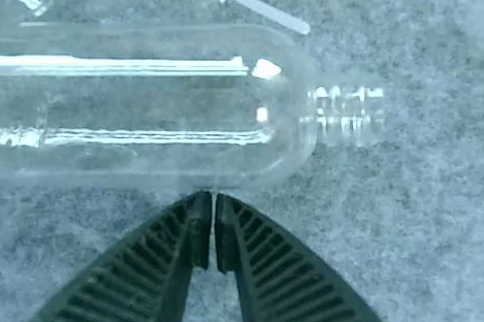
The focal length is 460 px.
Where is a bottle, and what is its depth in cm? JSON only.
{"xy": [28, 103], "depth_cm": 13.7}
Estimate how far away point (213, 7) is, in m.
0.143
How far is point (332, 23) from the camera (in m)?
0.140
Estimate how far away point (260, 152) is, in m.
0.134
